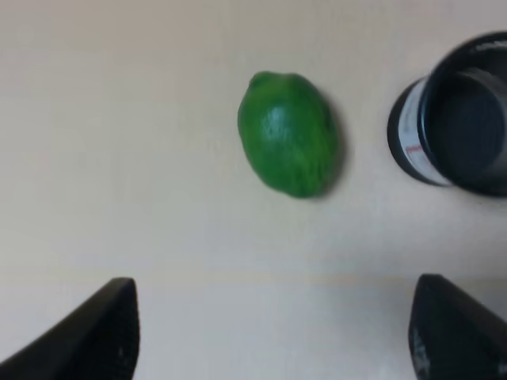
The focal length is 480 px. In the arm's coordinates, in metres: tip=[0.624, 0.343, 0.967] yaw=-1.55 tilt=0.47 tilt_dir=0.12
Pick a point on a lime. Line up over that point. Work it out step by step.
Lime: pixel (289, 133)
Going straight down, the gripper lands at: (276, 255)
Offset right in the picture ≈ 0.009 m
Offset up in the picture ≈ 0.073 m
Picture right, in the arm's axes = (cos(yaw), sin(yaw)) = (cos(-1.55), sin(-1.55)) = (0.021, -1.000)
Picture up, in the arm's axes = (-sin(yaw), cos(yaw)) = (1.000, 0.021)
Move = offset right · picture right + offset up · picture up = 0.009 · (0.021, -1.000) + 0.073 · (1.000, 0.021) = (0.073, -0.007) m
Target = tip + move = (0.624, 0.343) + (0.073, -0.007) = (0.697, 0.336) m
Length of the move = √(0.073² + (-0.007)²) = 0.073 m
Lined up before the move (within 0.02 m)? 0.073 ≥ 0.02, so no
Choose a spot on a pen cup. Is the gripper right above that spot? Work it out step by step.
Pen cup: pixel (459, 119)
Going straight down, the gripper lands at: (276, 255)
Offset right in the picture ≈ 0.093 m
Offset up in the picture ≈ 0.073 m
Picture right, in the arm's axes = (cos(yaw), sin(yaw)) = (cos(-1.55), sin(-1.55)) = (0.021, -1.000)
Picture up, in the arm's axes = (-sin(yaw), cos(yaw)) = (1.000, 0.021)
Move = offset right · picture right + offset up · picture up = 0.093 · (0.021, -1.000) + 0.073 · (1.000, 0.021) = (0.075, -0.091) m
Target = tip + move = (0.624, 0.343) + (0.075, -0.091) = (0.699, 0.252) m
Length of the move = √(0.075² + (-0.091)²) = 0.118 m
Lined up (within 0.02 m)? 0.118 ≥ 0.02, so no
